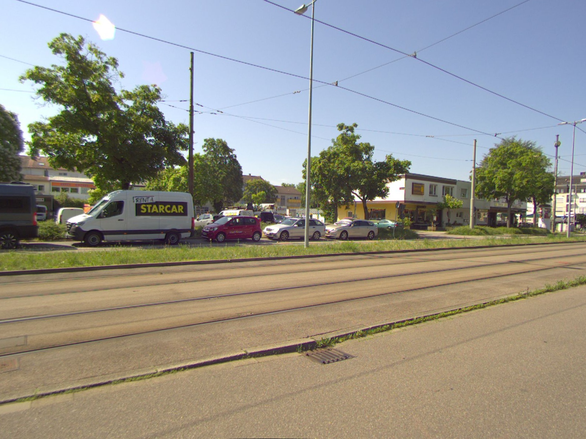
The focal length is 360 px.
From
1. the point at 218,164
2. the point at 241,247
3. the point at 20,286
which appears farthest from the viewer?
the point at 218,164

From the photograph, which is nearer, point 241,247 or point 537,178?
point 241,247

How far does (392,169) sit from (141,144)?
72.2 feet

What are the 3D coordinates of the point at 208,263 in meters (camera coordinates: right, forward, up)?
(-2.42, 10.21, -1.22)

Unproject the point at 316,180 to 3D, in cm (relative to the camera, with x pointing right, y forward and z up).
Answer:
(241, 3740, 381)

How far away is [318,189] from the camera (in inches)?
1512

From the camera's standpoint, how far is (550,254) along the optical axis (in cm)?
1615

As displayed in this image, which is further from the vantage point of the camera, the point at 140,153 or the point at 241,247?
the point at 140,153

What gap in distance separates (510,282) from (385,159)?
26.3 m

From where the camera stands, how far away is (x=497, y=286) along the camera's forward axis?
26.8 ft

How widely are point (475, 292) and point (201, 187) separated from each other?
42476 millimetres

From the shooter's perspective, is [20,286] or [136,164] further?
[136,164]

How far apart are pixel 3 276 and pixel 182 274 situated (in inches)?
146

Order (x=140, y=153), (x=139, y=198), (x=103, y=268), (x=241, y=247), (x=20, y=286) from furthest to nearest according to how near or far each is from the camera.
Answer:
(x=140, y=153)
(x=139, y=198)
(x=241, y=247)
(x=103, y=268)
(x=20, y=286)

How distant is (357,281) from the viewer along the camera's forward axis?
846 centimetres

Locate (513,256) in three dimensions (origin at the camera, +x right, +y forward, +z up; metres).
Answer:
(8.71, 14.82, -1.43)

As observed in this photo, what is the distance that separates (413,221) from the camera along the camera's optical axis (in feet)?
167

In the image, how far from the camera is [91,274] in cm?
802

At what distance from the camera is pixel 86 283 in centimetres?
711

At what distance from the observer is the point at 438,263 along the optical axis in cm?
1184

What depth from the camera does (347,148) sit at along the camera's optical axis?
31.8m

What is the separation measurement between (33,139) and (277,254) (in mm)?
15743

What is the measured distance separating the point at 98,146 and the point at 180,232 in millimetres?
5622
